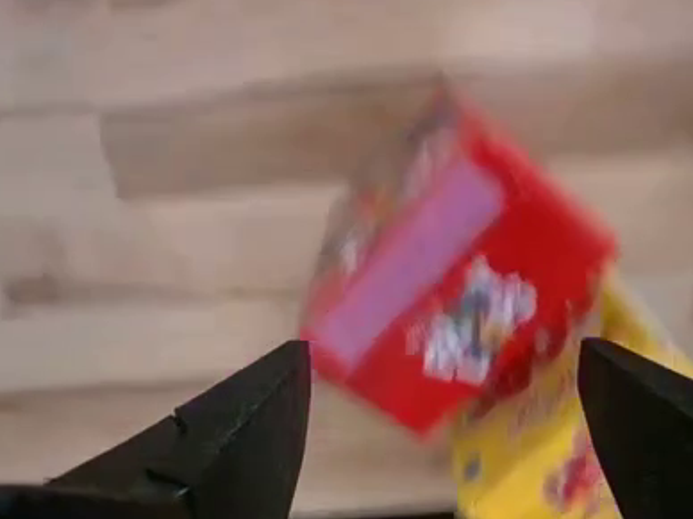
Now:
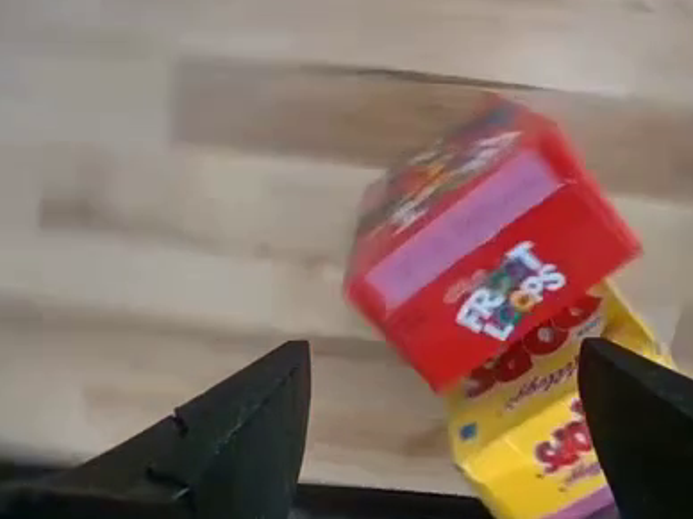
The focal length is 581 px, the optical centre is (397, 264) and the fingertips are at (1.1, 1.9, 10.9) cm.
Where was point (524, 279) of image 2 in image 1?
[491, 304]
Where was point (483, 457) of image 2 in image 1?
[490, 500]
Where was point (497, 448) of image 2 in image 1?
[504, 489]
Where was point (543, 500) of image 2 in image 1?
out of view
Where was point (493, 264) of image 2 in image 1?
[453, 296]
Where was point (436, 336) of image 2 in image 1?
[407, 384]
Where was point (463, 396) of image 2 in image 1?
[464, 419]
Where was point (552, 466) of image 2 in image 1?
[565, 504]
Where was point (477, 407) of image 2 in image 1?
[480, 432]
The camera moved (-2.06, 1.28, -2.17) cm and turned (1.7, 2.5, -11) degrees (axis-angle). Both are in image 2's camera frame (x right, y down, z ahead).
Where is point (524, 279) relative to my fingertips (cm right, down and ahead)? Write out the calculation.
In image 1: (491, 304)
Lens distortion: small
With the camera's turn undone = (491, 304) rotated by (-1.7, -2.5, 11) degrees = (455, 336)
Disparity in x = 455 − 524 = -69 px
Pixels from centre = 455 − 397 = 58 px
Depth = (focal length × move right − pixels from centre × move ahead) ÷ disparity = (581 × (-2.06) − 58 × (-2.17)) ÷ (-69) = (-1196.86 − (-125.86)) ÷ (-69) = -1071 ÷ (-69) = 15.5 cm
Right of the camera = (x − centre x) × depth ÷ focal length = (524 − 397) × 15.5 ÷ 581 = 3.4 cm
Down from the camera = (y − centre y) × depth ÷ focal length = (279 − 264) × 15.5 ÷ 581 = 0.4 cm
From the fingertips = (right, down, depth) − fingertips = (3.4, 0.4, 15.5) − (1.1, 1.9, 10.9) = (2.3, -1.5, 4.6) cm
Between the fingers? no
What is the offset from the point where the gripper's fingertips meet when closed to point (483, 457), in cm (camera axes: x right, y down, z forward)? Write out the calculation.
In image 1: (490, 500)
Lens distortion: small
With the camera's turn undone = (490, 500) rotated by (-1.7, -2.5, 11) degrees = (417, 530)
Disparity in y = 530 − 457 = 73 px
Pixels from centre = 530 − 264 = 266 px
Depth = (focal length × move down − pixels from centre × move ahead) ÷ disparity = (581 × 1.28 − 266 × (-2.17)) ÷ 73 = (743.68 − (-577.22)) ÷ 73 = 1320.9 ÷ 73 = 18.1 cm
Right of the camera = (x − centre x) × depth ÷ focal length = (483 − 397) × 18.1 ÷ 581 = 2.7 cm
Down from the camera = (y − centre y) × depth ÷ focal length = (457 − 264) × 18.1 ÷ 581 = 6.0 cm
From the fingertips = (right, down, depth) − fingertips = (2.7, 6.0, 18.1) − (1.1, 1.9, 10.9) = (1.6, 4.1, 7.2) cm
Between the fingers? no
